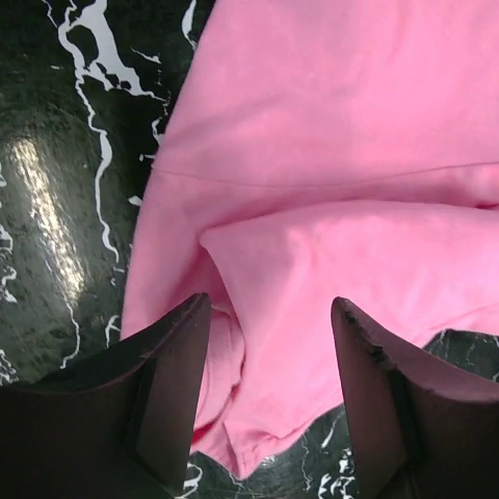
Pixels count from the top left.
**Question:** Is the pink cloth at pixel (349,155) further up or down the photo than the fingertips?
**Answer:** Up.

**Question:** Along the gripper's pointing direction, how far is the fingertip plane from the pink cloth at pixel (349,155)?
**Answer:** 9.1 centimetres.

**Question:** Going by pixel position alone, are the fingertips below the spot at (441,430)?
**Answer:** No.

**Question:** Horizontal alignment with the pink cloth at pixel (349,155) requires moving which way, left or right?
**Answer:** Right.

